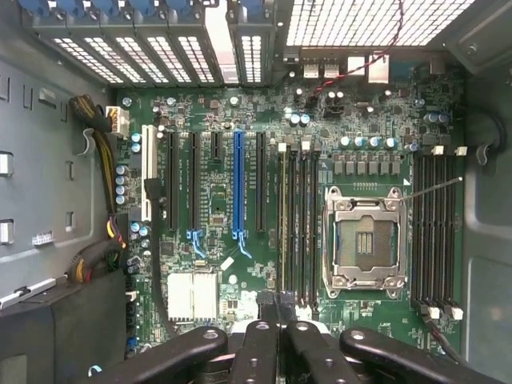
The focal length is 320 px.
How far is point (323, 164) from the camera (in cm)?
29.0
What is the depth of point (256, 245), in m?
0.293
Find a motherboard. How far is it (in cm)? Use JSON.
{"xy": [289, 179], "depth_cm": 28.9}
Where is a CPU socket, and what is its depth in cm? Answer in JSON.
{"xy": [363, 247], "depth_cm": 28.8}
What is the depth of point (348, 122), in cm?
29.0
